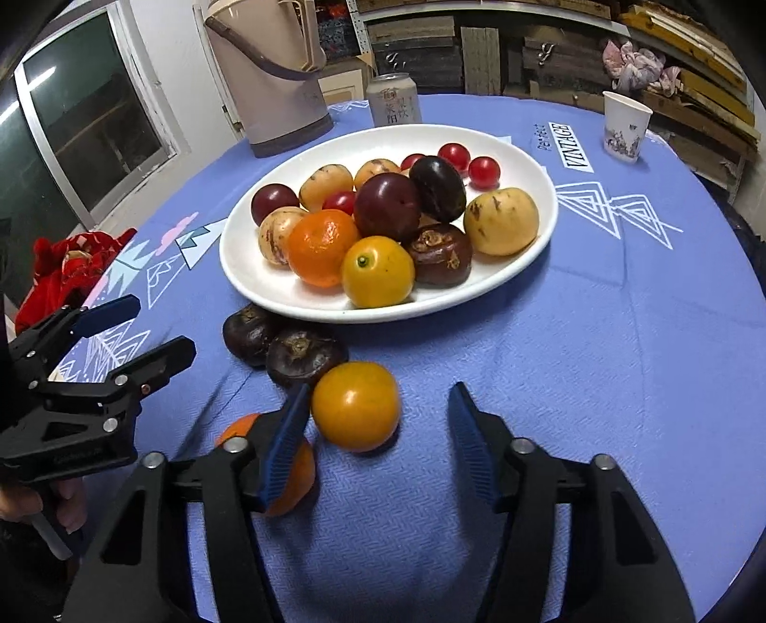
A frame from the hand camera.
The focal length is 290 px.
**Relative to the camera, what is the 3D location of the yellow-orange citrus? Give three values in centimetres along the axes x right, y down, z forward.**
[-0.8, 3.4, 10.7]

